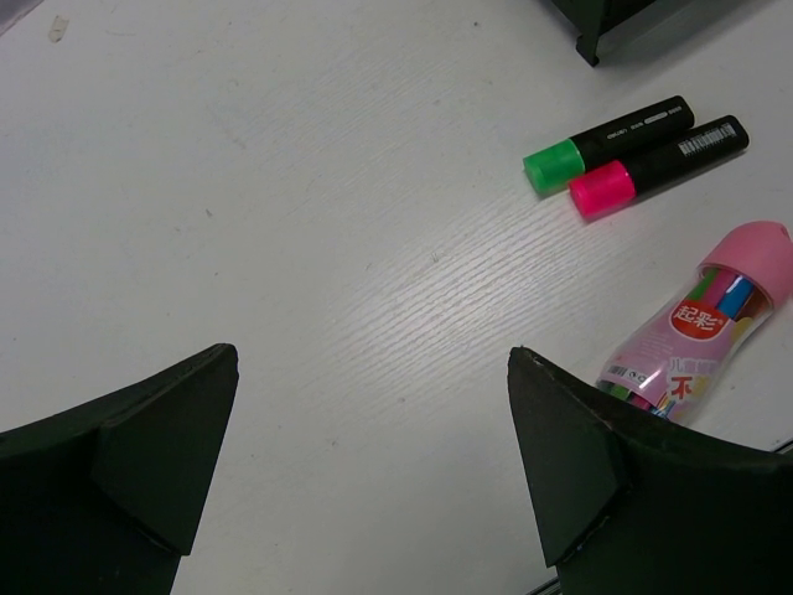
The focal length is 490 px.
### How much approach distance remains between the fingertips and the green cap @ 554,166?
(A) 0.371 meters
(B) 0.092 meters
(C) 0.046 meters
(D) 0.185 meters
D

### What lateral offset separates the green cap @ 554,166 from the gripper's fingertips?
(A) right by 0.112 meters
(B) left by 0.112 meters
A

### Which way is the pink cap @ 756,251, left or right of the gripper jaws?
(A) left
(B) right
B

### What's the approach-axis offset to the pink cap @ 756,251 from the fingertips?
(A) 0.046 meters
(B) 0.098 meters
B

